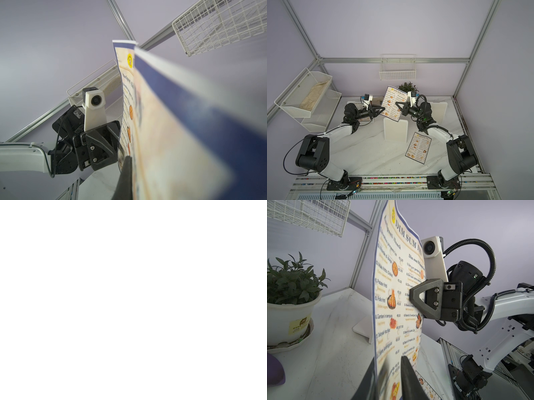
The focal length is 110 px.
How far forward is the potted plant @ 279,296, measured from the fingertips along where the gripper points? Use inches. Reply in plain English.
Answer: 6.8 in more.
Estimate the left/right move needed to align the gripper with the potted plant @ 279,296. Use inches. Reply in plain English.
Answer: Roughly 10.3 in to the left for the potted plant @ 279,296.
